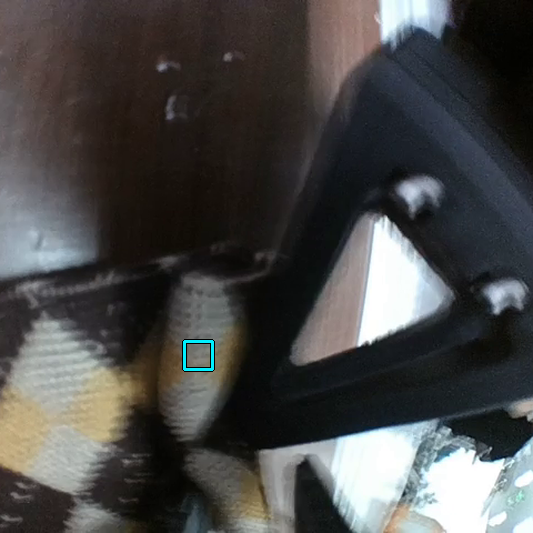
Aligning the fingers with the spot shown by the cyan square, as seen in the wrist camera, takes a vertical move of 47 mm up.
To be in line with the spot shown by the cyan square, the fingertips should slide 10 mm left.
